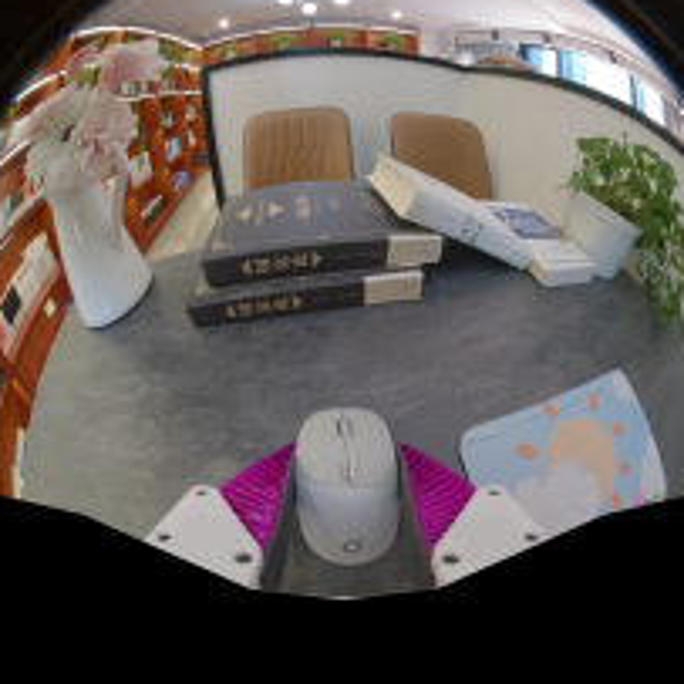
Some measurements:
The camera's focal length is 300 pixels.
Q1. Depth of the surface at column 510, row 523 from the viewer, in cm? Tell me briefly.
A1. It's 6.9 centimetres away.

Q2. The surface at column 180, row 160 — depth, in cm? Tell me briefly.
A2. Looks like 261.5 centimetres.

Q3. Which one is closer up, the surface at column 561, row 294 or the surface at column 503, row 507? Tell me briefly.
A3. That's the surface at column 503, row 507.

